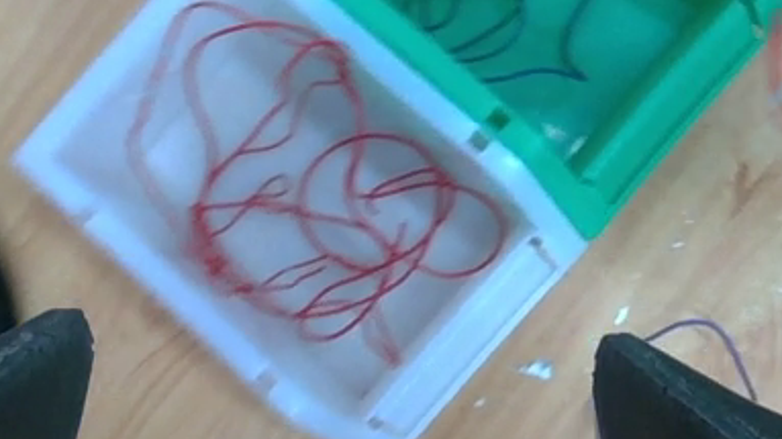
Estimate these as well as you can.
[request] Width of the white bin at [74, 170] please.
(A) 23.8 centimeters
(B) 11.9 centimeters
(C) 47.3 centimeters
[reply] (B)
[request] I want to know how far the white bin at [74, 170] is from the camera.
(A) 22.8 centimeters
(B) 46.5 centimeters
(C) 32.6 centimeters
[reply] (C)
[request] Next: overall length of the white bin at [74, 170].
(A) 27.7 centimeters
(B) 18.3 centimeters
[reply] (B)
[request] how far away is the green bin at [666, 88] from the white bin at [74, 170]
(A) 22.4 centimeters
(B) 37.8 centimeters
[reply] (A)
